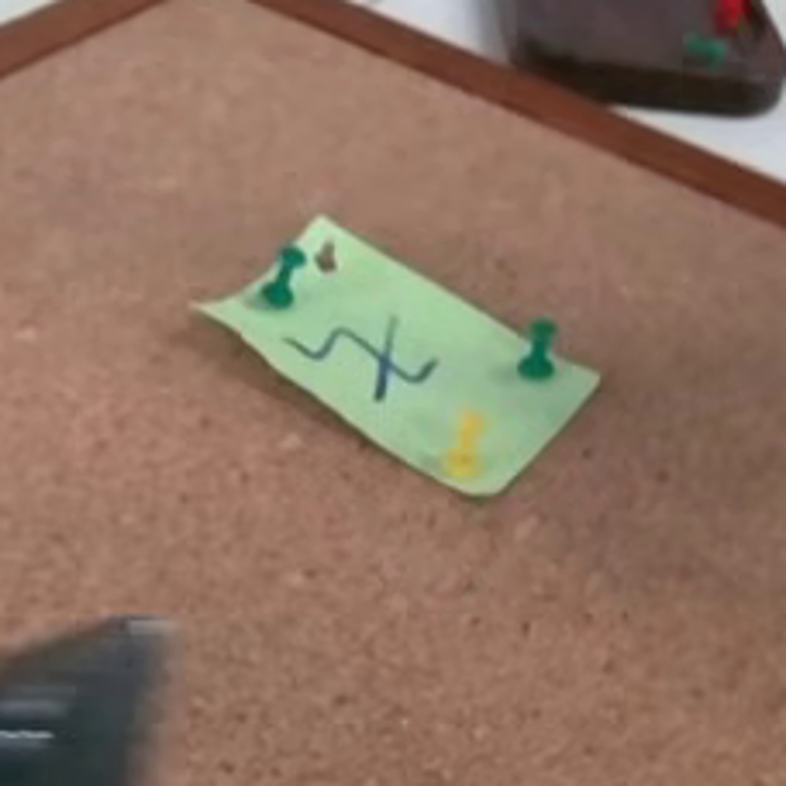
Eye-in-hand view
Suppose the green pushpin at (532, 367) is dragged straight away from the green note. Which way does it move in the camera's view, left or right? Answer: right
From the camera's view, which side of the green note faces away from the green pushpin at (532, 367), right or left, so a sideways reach there won't hit the green pushpin at (532, 367)? Answer: left
